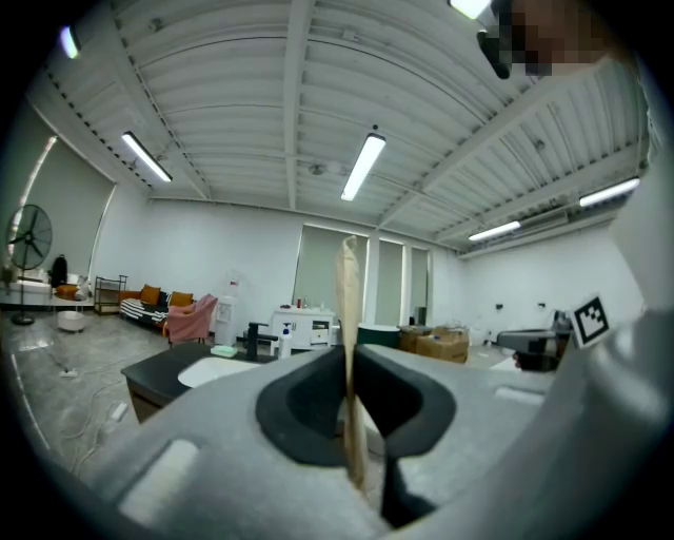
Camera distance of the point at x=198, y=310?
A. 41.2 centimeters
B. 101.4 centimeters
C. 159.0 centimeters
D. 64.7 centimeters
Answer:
C
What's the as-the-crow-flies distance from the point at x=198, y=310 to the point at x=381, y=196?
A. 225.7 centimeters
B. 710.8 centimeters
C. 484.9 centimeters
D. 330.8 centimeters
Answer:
D
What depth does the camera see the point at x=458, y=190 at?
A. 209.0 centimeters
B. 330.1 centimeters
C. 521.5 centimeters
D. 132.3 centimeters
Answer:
A
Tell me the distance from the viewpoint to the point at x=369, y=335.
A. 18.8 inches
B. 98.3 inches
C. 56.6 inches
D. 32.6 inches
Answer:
B
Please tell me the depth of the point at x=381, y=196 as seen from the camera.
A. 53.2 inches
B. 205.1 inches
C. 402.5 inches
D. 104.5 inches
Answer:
D
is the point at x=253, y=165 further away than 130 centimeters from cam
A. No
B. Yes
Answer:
B
